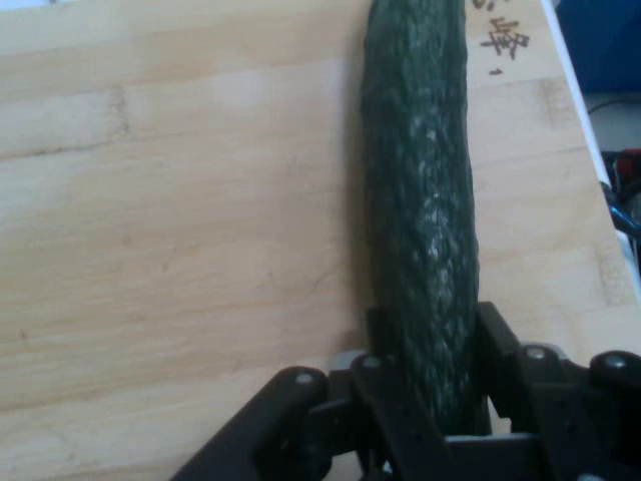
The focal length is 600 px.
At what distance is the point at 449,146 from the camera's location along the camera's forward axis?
0.616ft

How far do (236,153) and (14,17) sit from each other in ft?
0.368

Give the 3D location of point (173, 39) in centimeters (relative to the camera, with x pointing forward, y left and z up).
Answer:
(25.3, 6.1, 8.3)

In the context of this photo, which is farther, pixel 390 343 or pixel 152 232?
pixel 152 232

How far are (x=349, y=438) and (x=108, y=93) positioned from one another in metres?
0.176

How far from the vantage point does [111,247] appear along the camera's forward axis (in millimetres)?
226

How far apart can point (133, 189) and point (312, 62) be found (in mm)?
89

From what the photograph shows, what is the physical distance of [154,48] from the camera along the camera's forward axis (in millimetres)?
251

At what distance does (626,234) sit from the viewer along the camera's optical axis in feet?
0.801

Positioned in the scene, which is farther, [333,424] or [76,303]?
[76,303]

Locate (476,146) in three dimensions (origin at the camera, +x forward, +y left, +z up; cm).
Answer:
(24.2, -6.2, 3.7)

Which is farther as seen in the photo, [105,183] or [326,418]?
[105,183]

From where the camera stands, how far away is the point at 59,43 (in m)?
0.251

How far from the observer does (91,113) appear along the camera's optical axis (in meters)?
0.242

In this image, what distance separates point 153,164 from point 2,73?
7.4 centimetres

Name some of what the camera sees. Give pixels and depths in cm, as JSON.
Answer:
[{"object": "cucumber", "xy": [421, 220], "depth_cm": 17.7}]

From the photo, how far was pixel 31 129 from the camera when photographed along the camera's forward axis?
23.9 centimetres

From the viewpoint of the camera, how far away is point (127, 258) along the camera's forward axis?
0.225m
